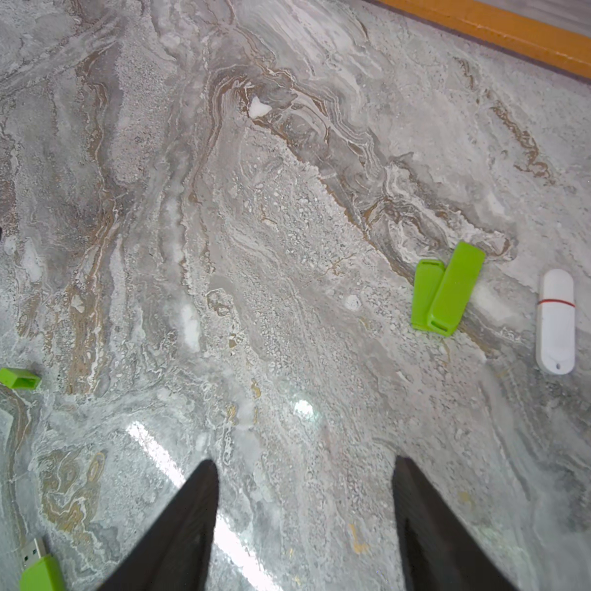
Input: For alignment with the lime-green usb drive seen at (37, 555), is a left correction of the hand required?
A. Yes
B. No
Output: A. Yes
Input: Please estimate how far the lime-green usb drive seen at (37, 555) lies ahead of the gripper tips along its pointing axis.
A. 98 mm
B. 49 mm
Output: B. 49 mm
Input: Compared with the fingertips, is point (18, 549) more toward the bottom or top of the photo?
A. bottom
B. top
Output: A. bottom
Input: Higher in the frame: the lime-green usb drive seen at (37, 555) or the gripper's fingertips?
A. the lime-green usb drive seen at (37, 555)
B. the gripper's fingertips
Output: B. the gripper's fingertips
